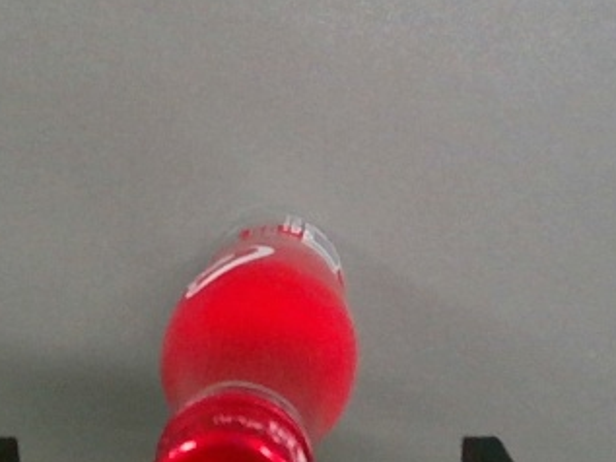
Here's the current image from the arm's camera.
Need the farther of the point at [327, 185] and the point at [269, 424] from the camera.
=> Out of the point at [327, 185] and the point at [269, 424], the one further from the camera is the point at [327, 185].
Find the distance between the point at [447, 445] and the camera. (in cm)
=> Relative to the camera, the point at [447, 445] sits at a depth of 31.7 cm.
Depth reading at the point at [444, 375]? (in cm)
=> The point at [444, 375] has a depth from the camera of 31.3 cm.
